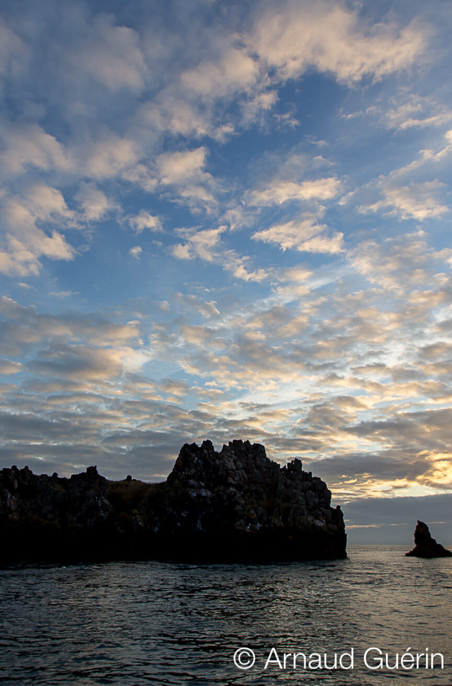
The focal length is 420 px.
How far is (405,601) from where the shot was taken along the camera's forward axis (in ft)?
165

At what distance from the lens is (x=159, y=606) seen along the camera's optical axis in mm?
43375

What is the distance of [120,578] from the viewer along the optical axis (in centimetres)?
6675

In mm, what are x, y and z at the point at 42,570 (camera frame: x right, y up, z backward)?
(-34422, -42453, -78562)

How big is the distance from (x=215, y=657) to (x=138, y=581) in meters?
44.0

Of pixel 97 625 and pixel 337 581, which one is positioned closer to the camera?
pixel 97 625

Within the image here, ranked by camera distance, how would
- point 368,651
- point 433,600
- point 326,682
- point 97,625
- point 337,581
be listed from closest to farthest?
point 326,682
point 368,651
point 97,625
point 433,600
point 337,581

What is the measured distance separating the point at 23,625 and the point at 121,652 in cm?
1241

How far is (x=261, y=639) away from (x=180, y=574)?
1927 inches

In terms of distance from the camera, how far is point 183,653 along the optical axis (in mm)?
26094

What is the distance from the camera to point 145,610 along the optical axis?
40.6m

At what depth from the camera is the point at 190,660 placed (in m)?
24.8

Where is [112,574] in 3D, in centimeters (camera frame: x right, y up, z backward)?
(-1941, -3968, -7194)

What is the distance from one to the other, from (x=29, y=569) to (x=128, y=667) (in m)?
69.6

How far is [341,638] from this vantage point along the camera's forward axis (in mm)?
30344

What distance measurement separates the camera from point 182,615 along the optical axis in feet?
128

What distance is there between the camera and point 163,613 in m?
39.3

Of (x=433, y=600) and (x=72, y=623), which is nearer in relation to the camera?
(x=72, y=623)

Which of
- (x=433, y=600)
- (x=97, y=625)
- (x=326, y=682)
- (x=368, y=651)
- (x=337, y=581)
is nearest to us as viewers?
(x=326, y=682)

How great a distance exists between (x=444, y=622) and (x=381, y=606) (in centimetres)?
991

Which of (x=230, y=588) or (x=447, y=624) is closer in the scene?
(x=447, y=624)

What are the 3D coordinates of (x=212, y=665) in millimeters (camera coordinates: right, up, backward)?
(-783, -18215, -23703)

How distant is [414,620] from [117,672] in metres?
28.5
